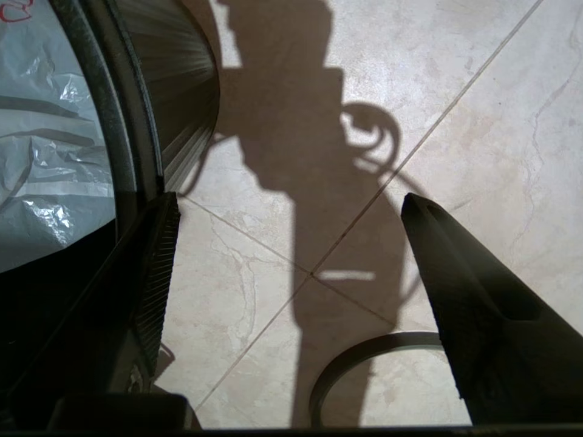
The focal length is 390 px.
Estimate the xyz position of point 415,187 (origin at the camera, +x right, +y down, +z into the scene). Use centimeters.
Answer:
(12.1, -3.0, 39.1)

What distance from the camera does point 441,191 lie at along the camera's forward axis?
393mm

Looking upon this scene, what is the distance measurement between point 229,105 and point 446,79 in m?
0.195

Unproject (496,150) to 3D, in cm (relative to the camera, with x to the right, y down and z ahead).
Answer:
(19.0, -6.3, 37.5)

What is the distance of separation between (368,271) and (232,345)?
0.192 metres

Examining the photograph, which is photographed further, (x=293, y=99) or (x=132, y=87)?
(x=293, y=99)

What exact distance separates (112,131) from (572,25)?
381mm

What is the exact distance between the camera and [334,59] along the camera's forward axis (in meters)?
0.345

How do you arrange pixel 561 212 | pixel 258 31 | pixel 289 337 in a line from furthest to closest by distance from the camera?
pixel 289 337, pixel 561 212, pixel 258 31

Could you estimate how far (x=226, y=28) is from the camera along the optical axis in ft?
1.103

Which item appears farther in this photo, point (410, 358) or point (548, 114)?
point (410, 358)

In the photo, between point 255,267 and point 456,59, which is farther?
point 255,267

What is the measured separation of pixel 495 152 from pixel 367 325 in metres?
0.230

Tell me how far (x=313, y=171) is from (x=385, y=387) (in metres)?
0.298

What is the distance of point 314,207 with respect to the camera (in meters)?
0.403

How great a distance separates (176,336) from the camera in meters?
0.476

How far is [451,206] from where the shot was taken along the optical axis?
0.399 m

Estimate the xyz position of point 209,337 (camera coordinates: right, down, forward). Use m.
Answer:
(-0.102, 0.149, 0.475)

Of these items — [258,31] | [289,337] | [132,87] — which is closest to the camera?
[132,87]

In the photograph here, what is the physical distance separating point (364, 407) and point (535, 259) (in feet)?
0.904

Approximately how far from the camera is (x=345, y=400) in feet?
1.665

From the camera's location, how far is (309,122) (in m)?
0.368

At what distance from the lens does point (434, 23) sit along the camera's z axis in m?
0.331
